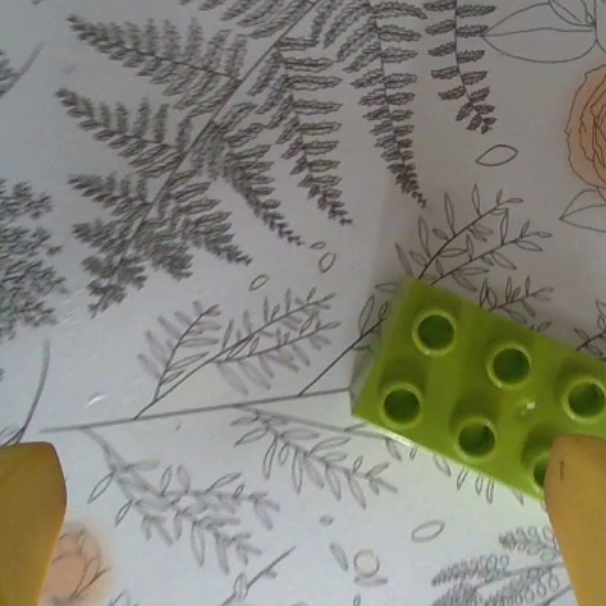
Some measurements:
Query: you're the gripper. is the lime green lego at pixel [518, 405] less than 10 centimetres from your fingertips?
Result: yes
